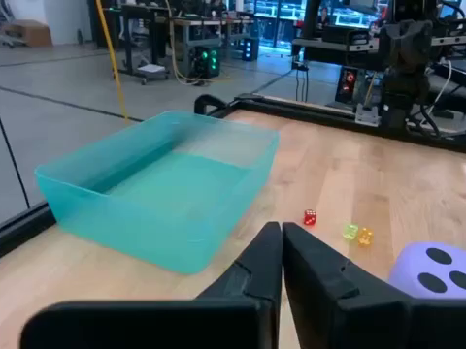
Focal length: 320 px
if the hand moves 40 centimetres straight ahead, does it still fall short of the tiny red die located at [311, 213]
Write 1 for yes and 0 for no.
0
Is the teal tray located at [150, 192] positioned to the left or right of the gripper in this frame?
left
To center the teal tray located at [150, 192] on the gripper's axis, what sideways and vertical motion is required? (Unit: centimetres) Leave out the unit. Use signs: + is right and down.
[-13.9, 9.8]
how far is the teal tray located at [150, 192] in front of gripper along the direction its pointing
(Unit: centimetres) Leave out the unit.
27.0
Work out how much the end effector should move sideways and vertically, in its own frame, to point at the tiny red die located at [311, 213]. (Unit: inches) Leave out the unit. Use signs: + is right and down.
[2.3, 4.4]
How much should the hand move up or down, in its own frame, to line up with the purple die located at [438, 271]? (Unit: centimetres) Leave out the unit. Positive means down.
7.5
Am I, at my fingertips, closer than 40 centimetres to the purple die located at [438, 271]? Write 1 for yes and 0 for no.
1
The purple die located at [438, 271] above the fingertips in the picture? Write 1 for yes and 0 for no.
0
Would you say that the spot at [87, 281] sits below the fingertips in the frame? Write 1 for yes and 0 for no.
1
